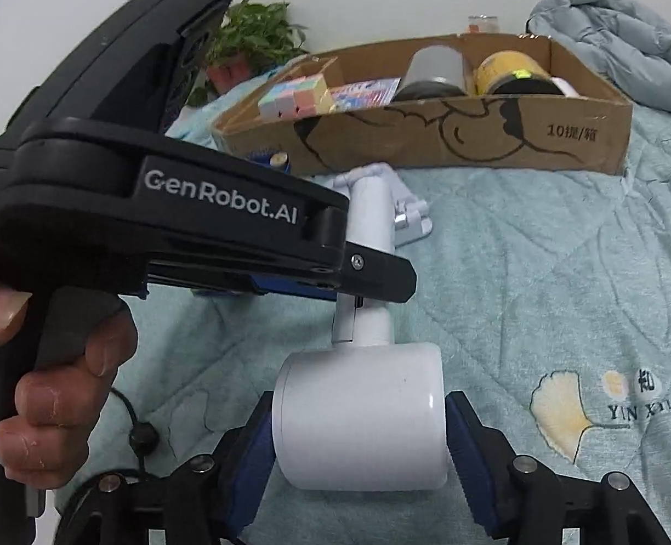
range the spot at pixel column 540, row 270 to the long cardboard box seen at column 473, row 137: 152 mm
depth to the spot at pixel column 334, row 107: 372 mm
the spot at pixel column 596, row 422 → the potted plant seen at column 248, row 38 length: 1033 mm
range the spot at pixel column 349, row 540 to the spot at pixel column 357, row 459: 63 mm
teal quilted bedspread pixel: column 610, row 285
